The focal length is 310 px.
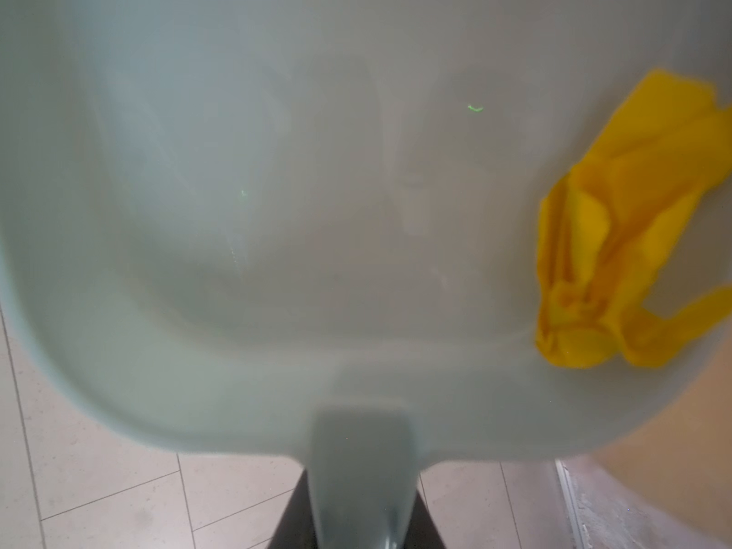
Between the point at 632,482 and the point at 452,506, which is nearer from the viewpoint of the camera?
the point at 632,482

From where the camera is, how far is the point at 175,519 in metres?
0.30

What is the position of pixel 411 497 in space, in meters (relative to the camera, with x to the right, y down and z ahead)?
(0.012, 0.055, 0.079)

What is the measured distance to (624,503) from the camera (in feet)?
1.05

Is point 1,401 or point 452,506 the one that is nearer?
point 1,401

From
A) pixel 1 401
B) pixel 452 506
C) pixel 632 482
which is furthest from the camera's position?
pixel 452 506

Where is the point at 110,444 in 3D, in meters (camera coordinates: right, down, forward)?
(-0.257, 0.159, 0.289)

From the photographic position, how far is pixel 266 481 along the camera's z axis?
1.062 ft

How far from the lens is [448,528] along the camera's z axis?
0.38 m

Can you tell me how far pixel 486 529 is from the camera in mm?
396

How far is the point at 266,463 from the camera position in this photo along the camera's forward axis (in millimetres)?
326

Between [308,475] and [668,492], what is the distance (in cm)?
38.3

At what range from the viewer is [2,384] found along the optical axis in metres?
0.27

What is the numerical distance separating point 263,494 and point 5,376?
0.27 metres

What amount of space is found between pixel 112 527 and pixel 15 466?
0.342 feet

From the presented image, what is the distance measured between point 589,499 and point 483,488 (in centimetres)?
11.4

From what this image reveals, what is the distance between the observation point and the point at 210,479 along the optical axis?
1.015 feet
